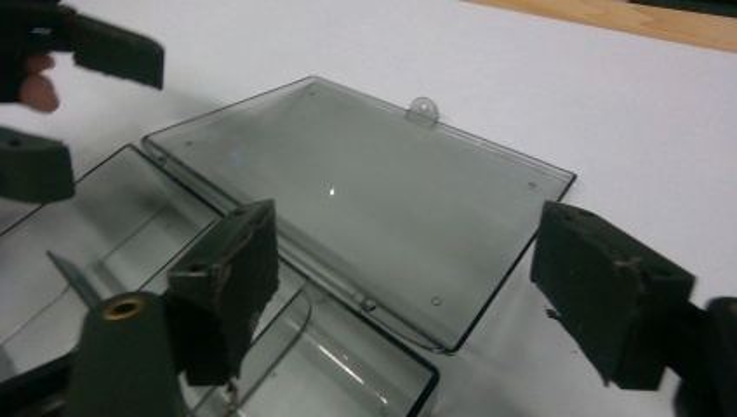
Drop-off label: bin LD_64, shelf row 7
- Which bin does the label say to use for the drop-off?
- The label says to use bin LD_64.
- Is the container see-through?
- Yes, it's clear plastic.
- What's the camera's distance to the lid at 364,200? No need to be exact.
- 20 centimeters
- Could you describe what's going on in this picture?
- A clear plastic container with compartments sits open on a white surface, its flat lid folded back. Dark gripper jaws reach in from the left and right, and some fingertips show near the upper left edge. A strip of light wood runs along the top right.
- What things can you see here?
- Clear plastic container with a lid, dark gripper jaws, fingertips, white surface, wooden strip
